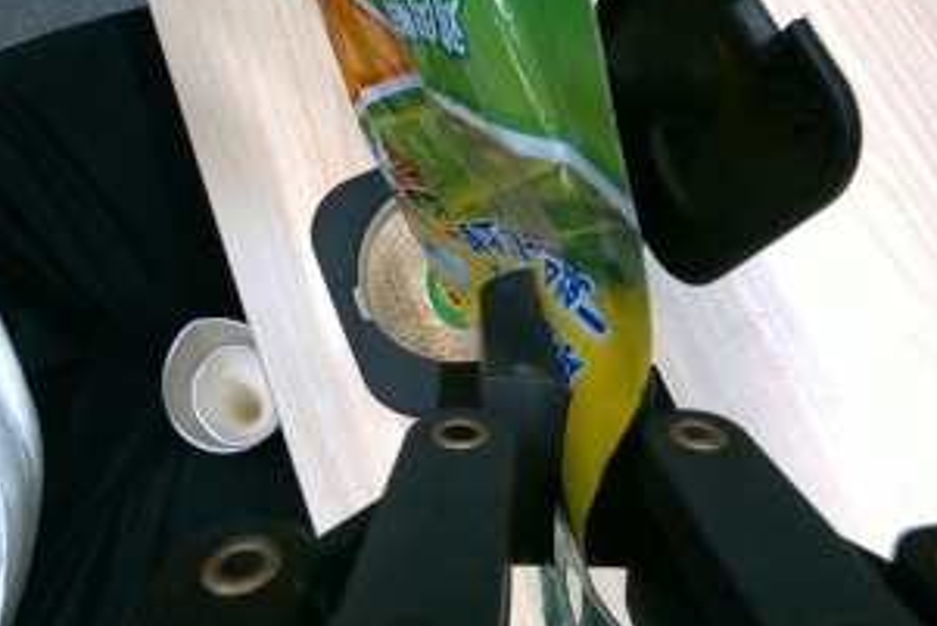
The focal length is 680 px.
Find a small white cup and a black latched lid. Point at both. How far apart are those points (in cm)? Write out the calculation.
Small white cup: pixel (213, 378), depth ≈ 41.0 cm
Black latched lid: pixel (736, 110), depth ≈ 13.8 cm
Gap in the image plane ≈ 23.4 cm
Depth gap = 41.0 - 13.8 = 27.2 cm
Straight-line distance = √(gap in the image plane² + depth gap²) = √(23.4² + 27.2²) = 35.9 cm
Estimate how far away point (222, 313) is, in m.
0.410
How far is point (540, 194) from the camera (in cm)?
8.8
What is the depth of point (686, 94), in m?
0.150
